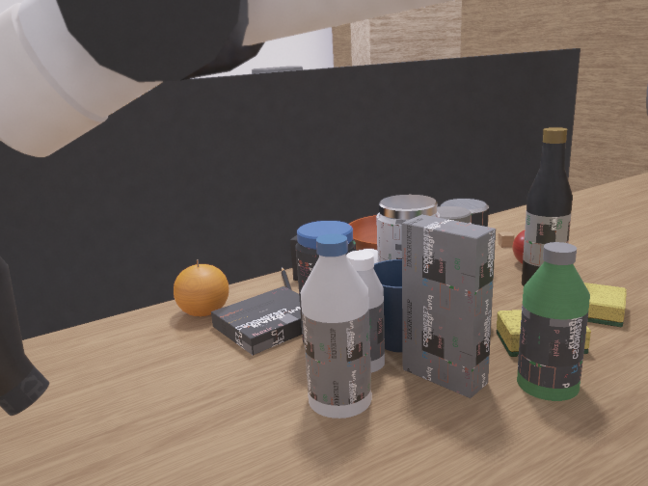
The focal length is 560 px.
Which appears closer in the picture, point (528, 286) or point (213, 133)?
point (528, 286)

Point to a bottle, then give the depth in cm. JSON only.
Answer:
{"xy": [337, 333], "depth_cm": 52.8}

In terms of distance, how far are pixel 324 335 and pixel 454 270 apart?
0.470 ft

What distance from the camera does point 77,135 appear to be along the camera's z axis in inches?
11.72

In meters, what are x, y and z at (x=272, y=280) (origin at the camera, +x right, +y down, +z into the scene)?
(-0.084, 0.061, 0.909)

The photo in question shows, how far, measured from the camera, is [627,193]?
128.0cm

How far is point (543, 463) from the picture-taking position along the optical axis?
0.487 m

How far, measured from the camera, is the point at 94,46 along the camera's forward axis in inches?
9.81

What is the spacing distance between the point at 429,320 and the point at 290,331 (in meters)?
0.202

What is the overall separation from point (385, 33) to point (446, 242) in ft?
4.994

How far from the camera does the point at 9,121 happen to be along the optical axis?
0.269 m

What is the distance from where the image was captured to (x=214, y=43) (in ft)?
0.801

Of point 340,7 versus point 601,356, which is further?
point 601,356

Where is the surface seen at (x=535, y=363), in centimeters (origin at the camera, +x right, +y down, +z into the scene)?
(21.5, 12.2, 56.5)

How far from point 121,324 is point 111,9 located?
0.616m

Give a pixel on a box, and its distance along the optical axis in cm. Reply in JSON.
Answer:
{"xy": [447, 302], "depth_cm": 56.5}

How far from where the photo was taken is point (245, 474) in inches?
19.37

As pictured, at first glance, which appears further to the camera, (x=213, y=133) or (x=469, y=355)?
(x=213, y=133)

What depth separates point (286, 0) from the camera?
9.87 inches
